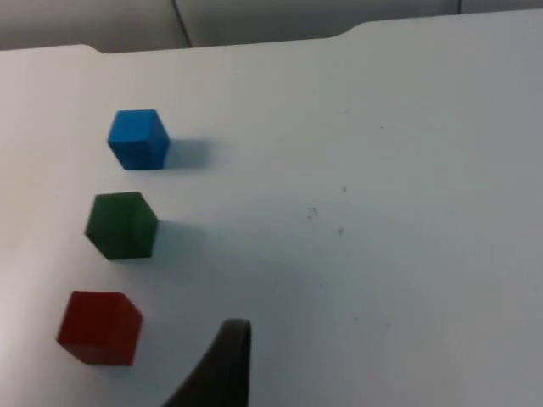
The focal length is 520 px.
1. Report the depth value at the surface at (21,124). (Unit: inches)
28.0
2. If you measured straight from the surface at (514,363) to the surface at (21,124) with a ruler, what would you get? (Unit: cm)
65.7
